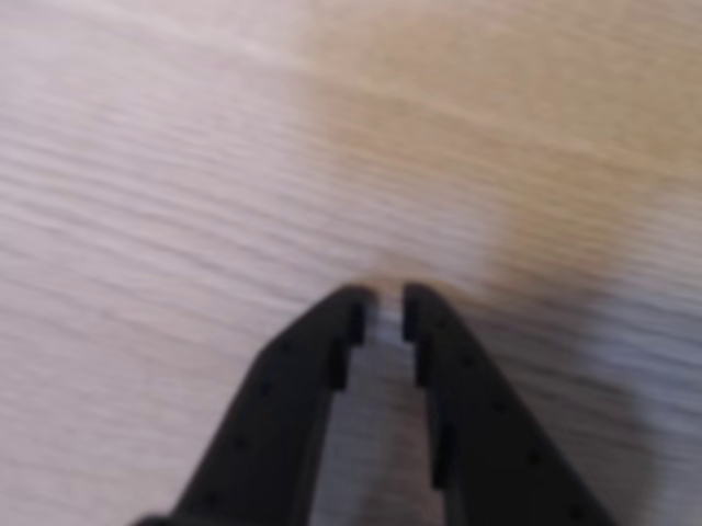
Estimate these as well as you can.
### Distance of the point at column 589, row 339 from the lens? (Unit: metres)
Approx. 0.123 m

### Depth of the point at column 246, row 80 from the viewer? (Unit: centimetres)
Approx. 12.9 cm

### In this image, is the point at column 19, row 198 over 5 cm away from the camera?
Yes

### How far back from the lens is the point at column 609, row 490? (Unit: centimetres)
Approx. 12.1 cm

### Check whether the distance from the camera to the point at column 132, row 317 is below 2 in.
No

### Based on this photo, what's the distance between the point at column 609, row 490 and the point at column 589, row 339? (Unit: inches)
Approx. 2.0 in

